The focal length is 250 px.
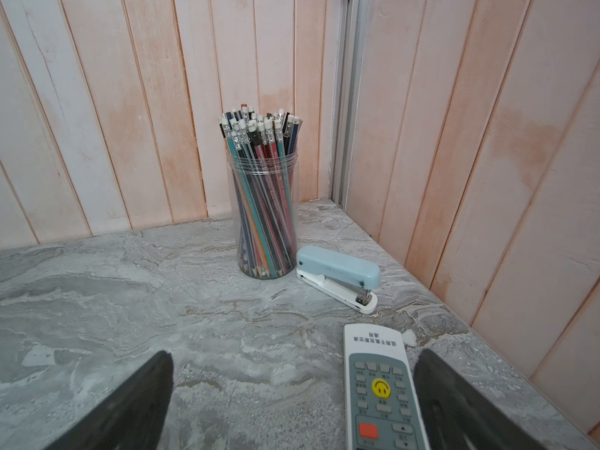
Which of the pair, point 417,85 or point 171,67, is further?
point 171,67

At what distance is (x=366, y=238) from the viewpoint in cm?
41.9

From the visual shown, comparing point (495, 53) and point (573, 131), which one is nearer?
point (573, 131)

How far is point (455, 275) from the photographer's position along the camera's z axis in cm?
34.8

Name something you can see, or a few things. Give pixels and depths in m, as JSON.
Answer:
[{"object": "pale blue stapler", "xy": [337, 273], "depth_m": 0.286}, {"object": "white remote", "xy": [377, 385], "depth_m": 0.205}]

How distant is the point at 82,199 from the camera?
41.9 centimetres

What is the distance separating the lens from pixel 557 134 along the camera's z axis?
0.232 meters

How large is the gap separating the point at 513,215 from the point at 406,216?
15.1 centimetres

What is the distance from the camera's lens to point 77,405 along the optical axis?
0.202 metres

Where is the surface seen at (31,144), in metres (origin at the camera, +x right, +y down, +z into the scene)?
(-0.405, -0.114, 0.365)

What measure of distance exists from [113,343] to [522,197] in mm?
437

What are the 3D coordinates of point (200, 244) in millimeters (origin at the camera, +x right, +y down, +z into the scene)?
(-157, 29, 392)

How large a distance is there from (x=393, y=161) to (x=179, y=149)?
36.9cm

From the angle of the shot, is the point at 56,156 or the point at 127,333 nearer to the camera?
the point at 127,333

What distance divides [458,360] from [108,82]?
21.99 inches

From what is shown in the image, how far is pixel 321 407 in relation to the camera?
0.680 ft

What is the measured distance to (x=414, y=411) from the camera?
19.2 centimetres

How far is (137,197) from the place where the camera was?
0.447m
